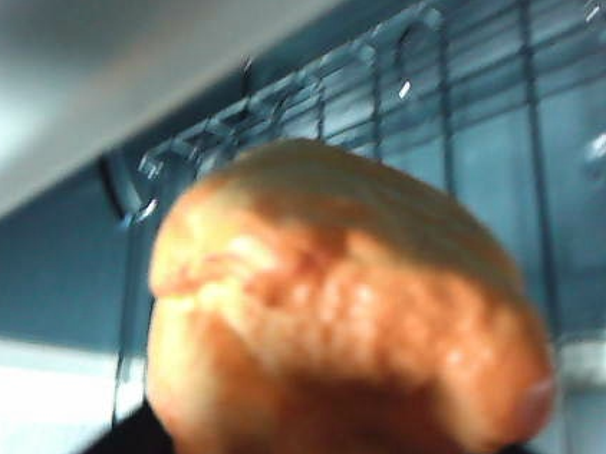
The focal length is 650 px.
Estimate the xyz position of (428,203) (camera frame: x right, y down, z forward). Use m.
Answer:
(0.018, -0.003, 0.093)

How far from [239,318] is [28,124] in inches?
2.99

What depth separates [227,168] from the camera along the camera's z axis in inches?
3.62

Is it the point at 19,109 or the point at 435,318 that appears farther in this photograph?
the point at 19,109

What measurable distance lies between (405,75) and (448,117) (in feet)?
0.099

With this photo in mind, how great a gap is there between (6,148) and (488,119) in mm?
173

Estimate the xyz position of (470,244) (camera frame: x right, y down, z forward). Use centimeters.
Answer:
(2.2, 0.2, 8.7)

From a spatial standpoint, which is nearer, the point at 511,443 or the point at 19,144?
the point at 511,443

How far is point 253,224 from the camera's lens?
3.04 inches

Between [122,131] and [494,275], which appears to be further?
[122,131]

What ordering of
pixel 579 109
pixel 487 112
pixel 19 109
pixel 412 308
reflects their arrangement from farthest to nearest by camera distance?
1. pixel 487 112
2. pixel 579 109
3. pixel 19 109
4. pixel 412 308

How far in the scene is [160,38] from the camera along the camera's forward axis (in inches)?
4.45

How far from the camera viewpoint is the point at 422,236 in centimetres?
8.3

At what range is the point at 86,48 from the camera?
0.111 metres

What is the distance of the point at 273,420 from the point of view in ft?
0.245

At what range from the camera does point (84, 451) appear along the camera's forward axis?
0.088 metres

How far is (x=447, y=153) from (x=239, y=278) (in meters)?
0.191

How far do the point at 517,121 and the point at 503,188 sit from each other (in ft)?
0.083

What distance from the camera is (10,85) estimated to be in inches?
4.53

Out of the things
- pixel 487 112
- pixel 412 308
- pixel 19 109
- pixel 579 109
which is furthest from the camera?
pixel 487 112

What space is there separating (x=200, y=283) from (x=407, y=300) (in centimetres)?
2.5

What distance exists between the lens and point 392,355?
0.243 feet

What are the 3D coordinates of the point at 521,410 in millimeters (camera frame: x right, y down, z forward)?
(25, 21, 75)
